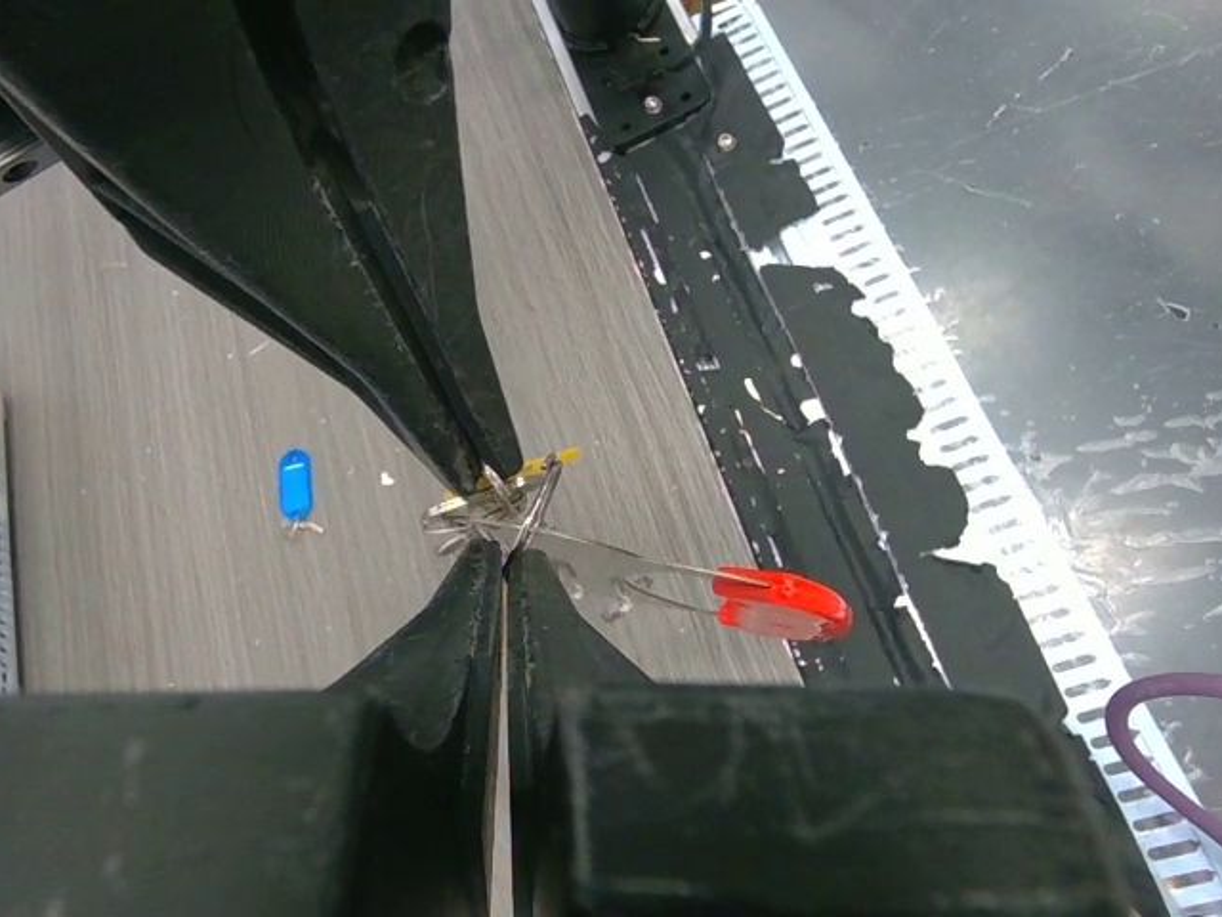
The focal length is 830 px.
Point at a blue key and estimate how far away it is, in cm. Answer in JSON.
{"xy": [293, 463], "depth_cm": 54.6}
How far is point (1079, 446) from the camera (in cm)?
38.2
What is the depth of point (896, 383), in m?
0.419
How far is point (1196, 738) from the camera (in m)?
0.337
